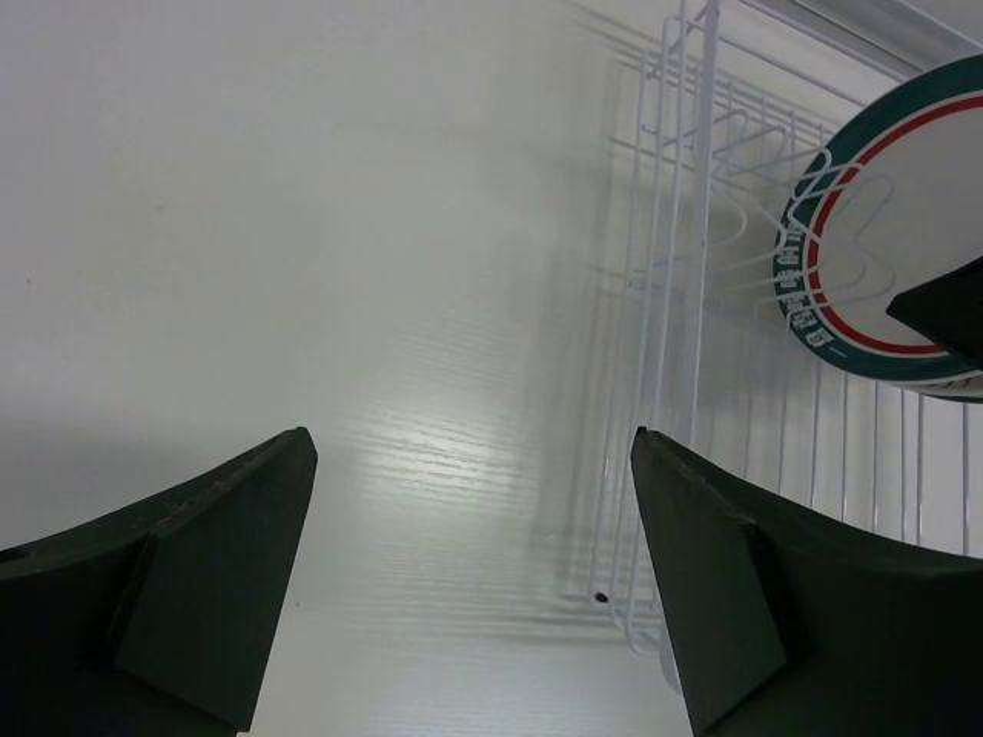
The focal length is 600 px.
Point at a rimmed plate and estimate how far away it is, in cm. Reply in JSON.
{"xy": [906, 201], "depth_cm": 34.9}
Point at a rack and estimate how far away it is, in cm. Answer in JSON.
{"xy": [699, 307], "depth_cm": 41.6}
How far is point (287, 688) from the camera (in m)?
0.29
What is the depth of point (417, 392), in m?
0.34
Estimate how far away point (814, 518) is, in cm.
8.8
